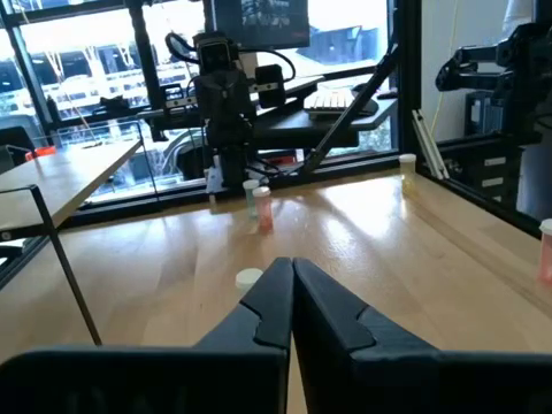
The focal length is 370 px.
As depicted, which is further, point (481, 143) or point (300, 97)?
point (300, 97)

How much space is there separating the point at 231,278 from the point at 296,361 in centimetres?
16.4

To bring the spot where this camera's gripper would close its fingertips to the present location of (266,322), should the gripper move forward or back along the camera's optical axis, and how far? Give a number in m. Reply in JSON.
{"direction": "back", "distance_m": 0.044}

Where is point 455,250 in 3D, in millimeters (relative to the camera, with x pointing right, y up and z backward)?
(219, -53, -463)

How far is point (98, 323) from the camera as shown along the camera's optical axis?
407mm

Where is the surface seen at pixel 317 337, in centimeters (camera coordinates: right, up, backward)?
(0.8, -2.6, -7.5)

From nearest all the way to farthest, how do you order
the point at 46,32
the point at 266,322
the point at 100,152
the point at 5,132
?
the point at 266,322 → the point at 100,152 → the point at 5,132 → the point at 46,32

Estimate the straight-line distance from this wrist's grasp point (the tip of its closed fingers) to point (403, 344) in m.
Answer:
0.053

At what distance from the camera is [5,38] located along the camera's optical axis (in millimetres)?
2936

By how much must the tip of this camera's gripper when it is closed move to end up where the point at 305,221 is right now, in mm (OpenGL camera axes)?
(41, -2, -486)

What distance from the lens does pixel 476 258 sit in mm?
438

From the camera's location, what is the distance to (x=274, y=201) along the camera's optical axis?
0.698 meters

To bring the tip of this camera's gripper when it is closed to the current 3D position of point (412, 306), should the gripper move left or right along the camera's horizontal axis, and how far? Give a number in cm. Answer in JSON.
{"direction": "right", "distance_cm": 13.0}

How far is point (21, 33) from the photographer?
292.2 centimetres

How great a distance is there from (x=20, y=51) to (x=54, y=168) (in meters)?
3.235

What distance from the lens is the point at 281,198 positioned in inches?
27.85

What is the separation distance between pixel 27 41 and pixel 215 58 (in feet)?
10.731

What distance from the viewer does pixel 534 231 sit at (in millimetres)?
476

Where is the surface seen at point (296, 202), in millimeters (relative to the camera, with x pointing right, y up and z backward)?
(35, 7, -678)

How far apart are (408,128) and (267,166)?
0.296 m

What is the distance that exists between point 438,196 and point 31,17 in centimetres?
355.2

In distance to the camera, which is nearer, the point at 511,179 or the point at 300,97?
the point at 511,179

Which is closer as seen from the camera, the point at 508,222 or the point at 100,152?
the point at 508,222

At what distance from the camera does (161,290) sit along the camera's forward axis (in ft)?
1.506

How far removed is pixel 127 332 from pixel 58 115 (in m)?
3.396

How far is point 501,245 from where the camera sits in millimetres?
459

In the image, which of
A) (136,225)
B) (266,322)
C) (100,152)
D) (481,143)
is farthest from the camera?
(481,143)
